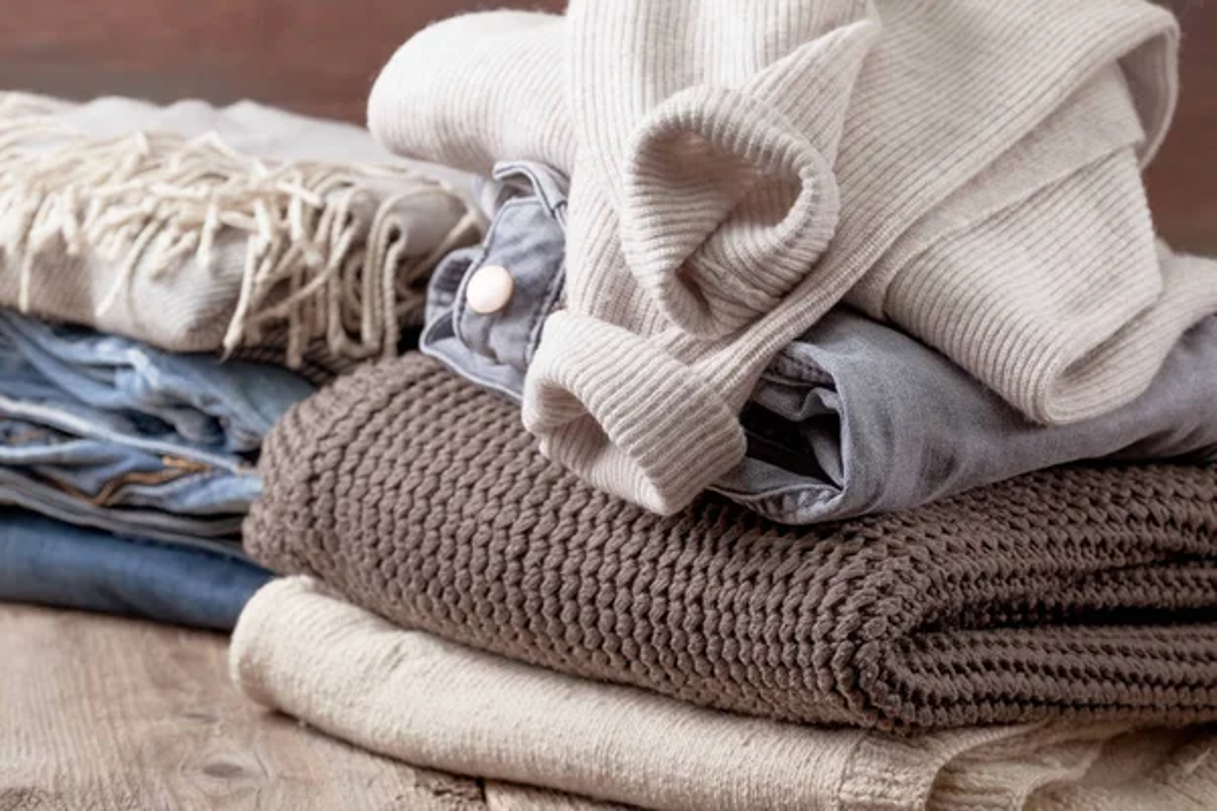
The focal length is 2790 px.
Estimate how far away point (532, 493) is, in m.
1.231
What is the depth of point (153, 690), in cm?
134.1
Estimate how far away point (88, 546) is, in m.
1.454
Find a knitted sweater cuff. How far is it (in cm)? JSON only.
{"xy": [627, 414], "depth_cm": 113.0}
